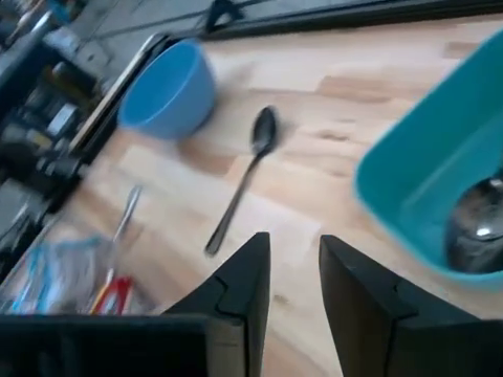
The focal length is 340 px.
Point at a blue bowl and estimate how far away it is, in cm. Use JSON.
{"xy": [162, 85], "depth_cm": 51.5}
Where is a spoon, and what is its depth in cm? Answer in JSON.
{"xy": [265, 129], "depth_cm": 36.7}
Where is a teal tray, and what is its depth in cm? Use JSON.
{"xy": [437, 153], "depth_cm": 24.1}
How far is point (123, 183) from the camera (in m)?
0.530
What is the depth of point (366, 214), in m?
0.269
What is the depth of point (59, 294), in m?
0.279
